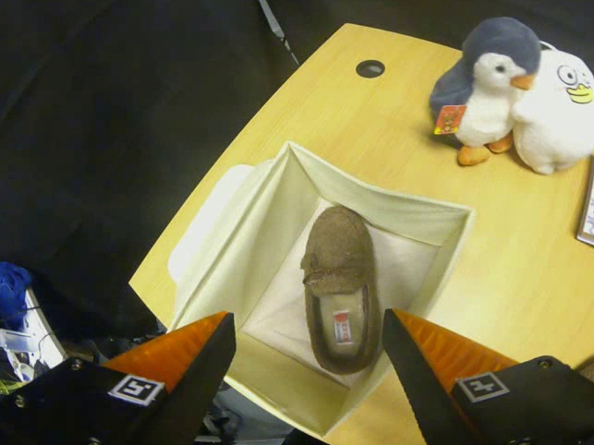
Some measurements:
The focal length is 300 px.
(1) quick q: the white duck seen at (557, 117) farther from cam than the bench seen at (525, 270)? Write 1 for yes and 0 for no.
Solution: 0
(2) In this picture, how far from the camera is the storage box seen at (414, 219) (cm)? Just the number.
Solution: 27.8
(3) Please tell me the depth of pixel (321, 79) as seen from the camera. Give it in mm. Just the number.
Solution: 530
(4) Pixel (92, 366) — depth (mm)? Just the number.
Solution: 76
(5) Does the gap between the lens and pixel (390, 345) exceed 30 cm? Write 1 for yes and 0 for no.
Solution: 0
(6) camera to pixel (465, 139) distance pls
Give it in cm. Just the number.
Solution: 35.6
